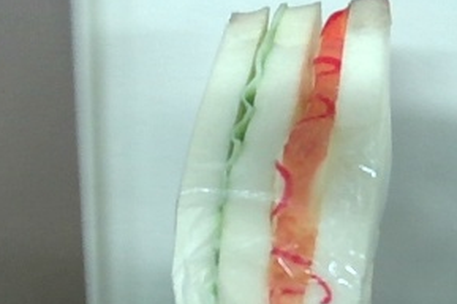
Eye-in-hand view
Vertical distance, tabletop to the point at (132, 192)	0 cm
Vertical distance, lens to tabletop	27 cm
